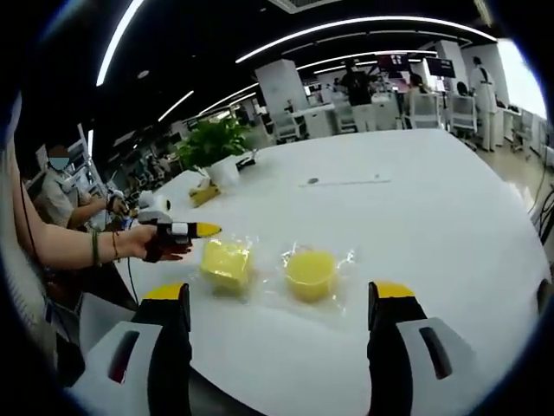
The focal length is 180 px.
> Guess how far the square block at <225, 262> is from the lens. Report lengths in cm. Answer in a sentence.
The range from the camera to the square block at <225, 262> is 31.9 centimeters.
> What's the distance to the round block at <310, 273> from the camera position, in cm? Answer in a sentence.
In camera coordinates, the round block at <310, 273> has a depth of 26.5 centimeters.
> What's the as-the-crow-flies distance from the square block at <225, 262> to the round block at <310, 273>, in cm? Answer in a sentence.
From the square block at <225, 262> to the round block at <310, 273> it is 15.7 centimeters.
